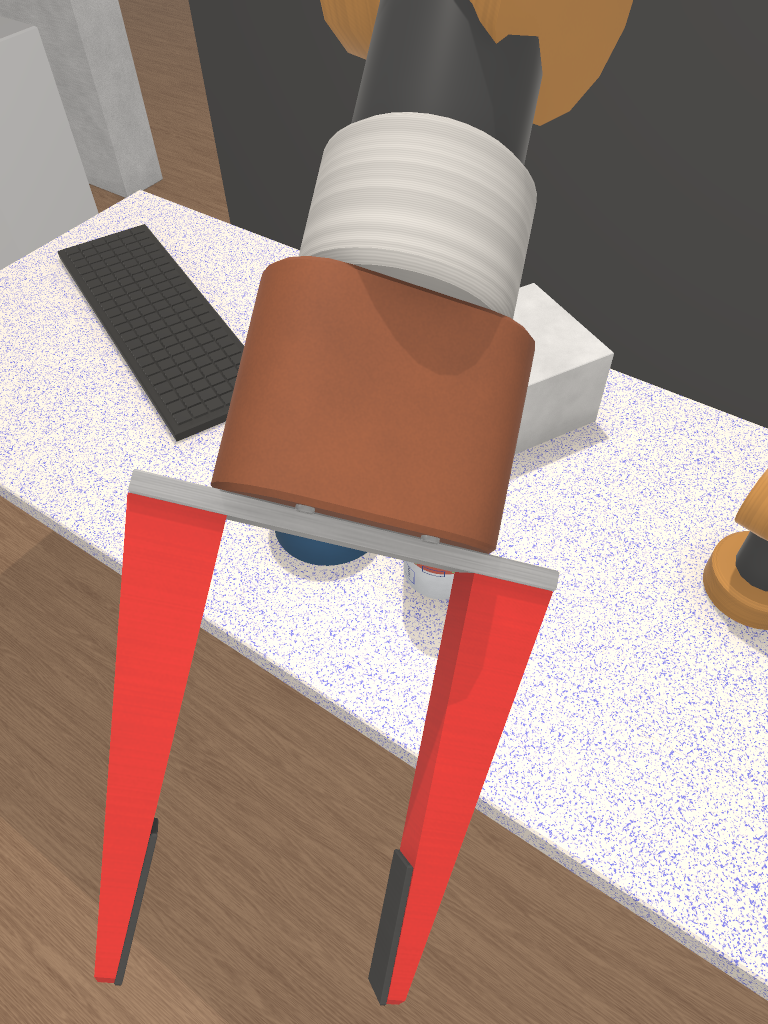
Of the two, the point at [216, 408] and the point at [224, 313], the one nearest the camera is the point at [216, 408].
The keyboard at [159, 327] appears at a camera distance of 932 mm.
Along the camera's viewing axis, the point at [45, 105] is 1770 mm out.
